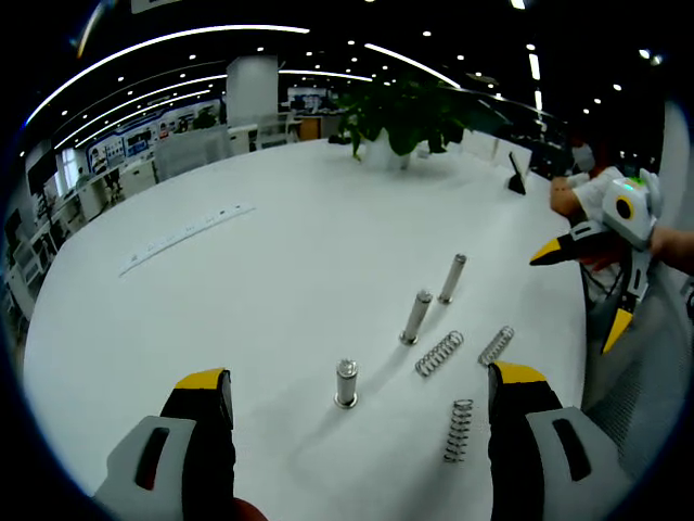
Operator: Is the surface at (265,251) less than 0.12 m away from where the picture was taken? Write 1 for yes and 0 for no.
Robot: 0
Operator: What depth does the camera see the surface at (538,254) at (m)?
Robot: 0.224 m.
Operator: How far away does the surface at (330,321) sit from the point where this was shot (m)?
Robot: 0.217 m.
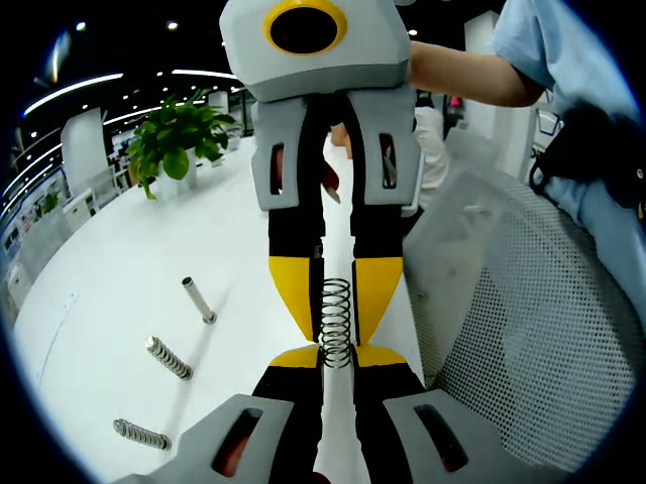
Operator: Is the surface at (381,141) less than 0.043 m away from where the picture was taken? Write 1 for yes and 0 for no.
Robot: 0
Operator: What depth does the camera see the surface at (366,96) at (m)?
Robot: 0.084 m.
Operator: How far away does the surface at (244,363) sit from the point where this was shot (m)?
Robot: 0.163 m.
